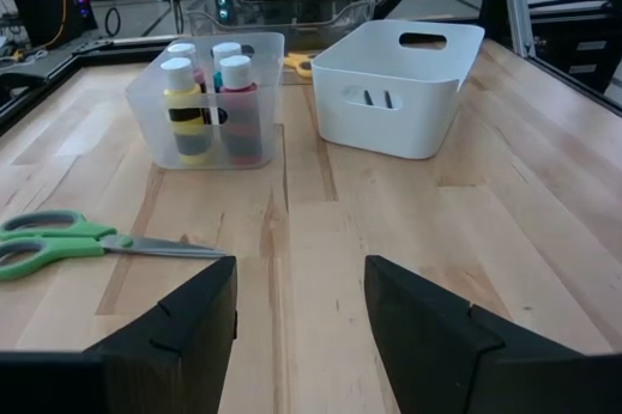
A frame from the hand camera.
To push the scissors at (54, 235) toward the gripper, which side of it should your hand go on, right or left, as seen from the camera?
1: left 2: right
1
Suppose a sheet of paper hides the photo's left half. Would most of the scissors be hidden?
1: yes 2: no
1
